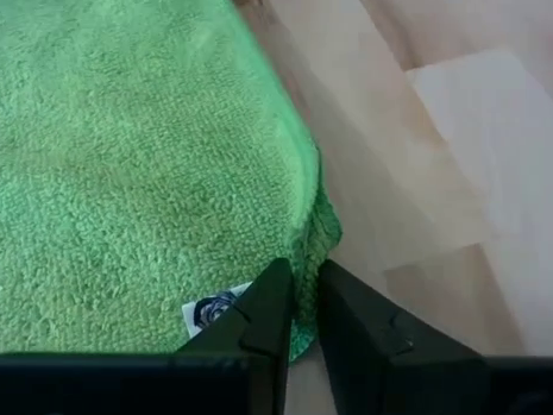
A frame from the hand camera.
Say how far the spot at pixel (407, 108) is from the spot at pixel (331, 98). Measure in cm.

2.8 cm

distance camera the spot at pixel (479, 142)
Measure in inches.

5.2 in

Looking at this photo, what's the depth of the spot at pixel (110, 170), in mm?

127 mm

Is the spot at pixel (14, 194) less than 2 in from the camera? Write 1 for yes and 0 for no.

0

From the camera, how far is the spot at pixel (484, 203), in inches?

4.8 in

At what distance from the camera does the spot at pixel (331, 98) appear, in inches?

5.6 in

